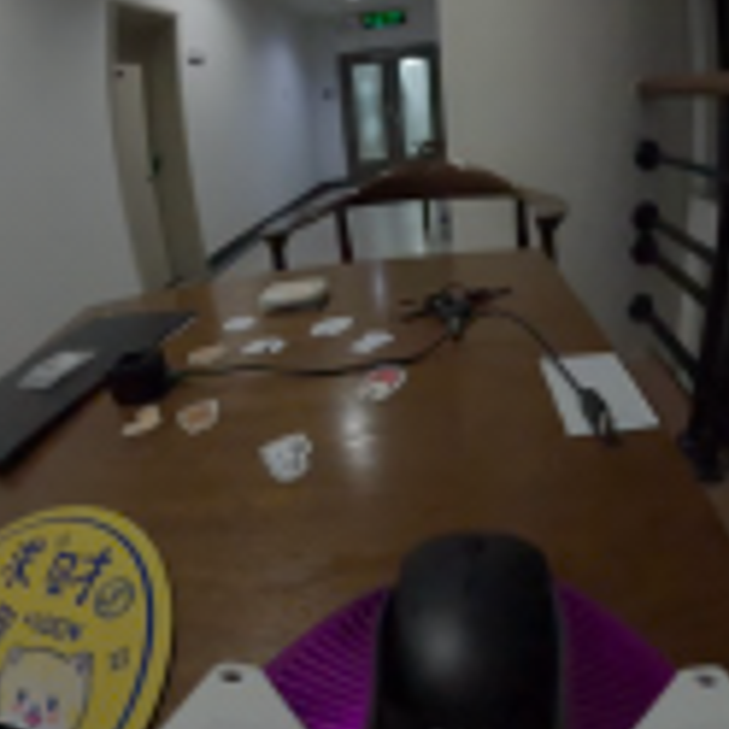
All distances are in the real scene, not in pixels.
As the crow flies, the spot at column 573, row 579 to the spot at column 67, row 485 is 33.1 cm.
Between the spot at column 114, row 179 and the spot at column 343, row 308, the object deeper in the scene is the spot at column 114, row 179.
Taking depth into account, the spot at column 267, row 579 and the spot at column 85, row 126 are 284.1 cm apart.
From the viewpoint of this photo, the spot at column 85, row 126 is 219.6 cm away.
The spot at column 267, row 579 lies at roughly 22.2 cm from the camera.
The distance between the lens and the spot at column 573, row 579 is 19.1 cm.
